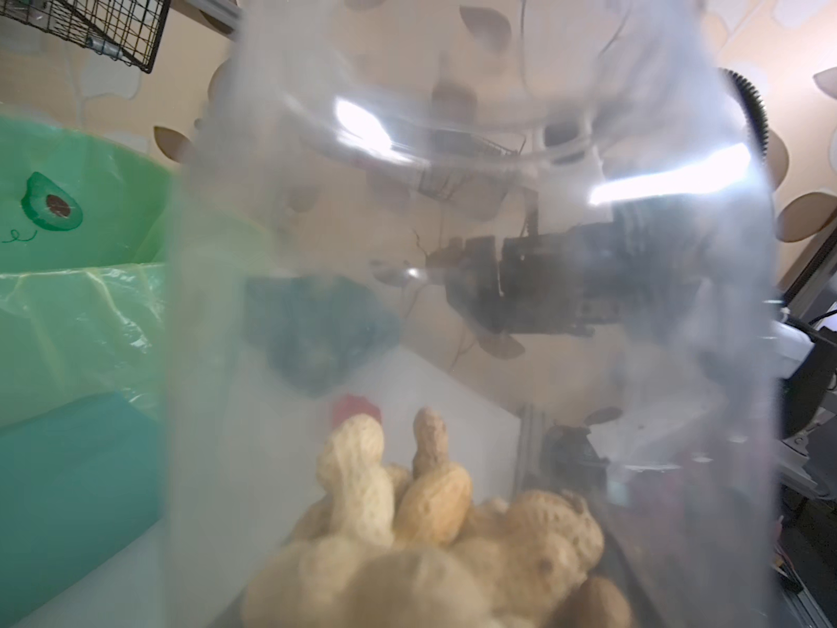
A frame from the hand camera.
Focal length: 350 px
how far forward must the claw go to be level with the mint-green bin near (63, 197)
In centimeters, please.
23.7
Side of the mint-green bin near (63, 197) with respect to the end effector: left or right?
left
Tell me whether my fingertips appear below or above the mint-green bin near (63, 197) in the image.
below
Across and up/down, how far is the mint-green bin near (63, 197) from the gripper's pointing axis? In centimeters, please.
left 33.3 and up 3.7
